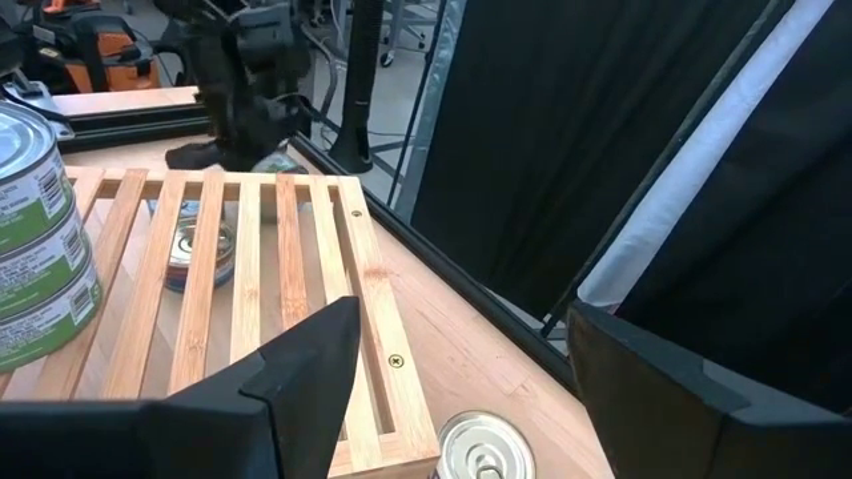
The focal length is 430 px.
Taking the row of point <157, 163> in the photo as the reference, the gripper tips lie below it.
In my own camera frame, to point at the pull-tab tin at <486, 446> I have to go down.
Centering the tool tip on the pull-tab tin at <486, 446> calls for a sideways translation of 3.6 centimeters to the right.
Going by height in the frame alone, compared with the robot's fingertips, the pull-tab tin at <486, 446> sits lower.
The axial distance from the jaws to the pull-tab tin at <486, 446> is 17.0 centimeters.
